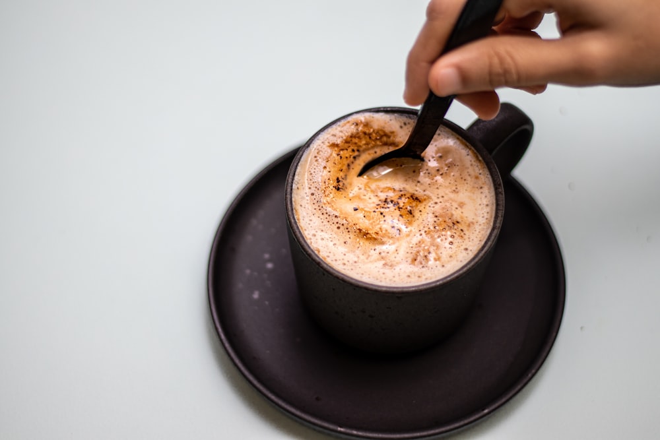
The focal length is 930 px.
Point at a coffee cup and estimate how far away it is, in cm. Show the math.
Location: (398, 224)
Opposite edges: (323, 327), (503, 103)
Size in the image = √((503 − 323)² + (327 − 103)²) = 287 px
Physical size ≈ 11.1 cm
Distance = focal length × physical size ÷ size in the image = 930 × 11.1 ÷ 287 = 36.0 cm
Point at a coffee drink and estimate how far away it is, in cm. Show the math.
Location: (391, 201)
Opposite edges: (294, 181), (492, 223)
Size in the image = √((492 − 294)² + (223 − 181)²) = 202 px
Physical size ≈ 7.9 cm
Distance = focal length × physical size ÷ size in the image = 930 × 7.9 ÷ 202 = 36.4 cm
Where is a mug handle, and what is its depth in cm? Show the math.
Location: (504, 136)
Opposite edges: (503, 179), (506, 102)
Size in the image = √((506 − 503)² + (179 − 102)²) = 77 px
Physical size ≈ 3.1 cm
Distance = focal length × physical size ÷ size in the image = 930 × 3.1 ÷ 77 = 37.4 cm
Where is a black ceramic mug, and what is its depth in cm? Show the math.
Location: (424, 299)
Opposite edges: (336, 337), (530, 121)
Size in the image = √((530 − 336)² + (337 − 121)²) = 290 px
Physical size ≈ 11.1 cm
Distance = focal length × physical size ÷ size in the image = 930 × 11.1 ÷ 290 = 35.6 cm
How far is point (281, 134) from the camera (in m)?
0.481
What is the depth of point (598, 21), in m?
0.335
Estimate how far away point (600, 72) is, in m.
0.337
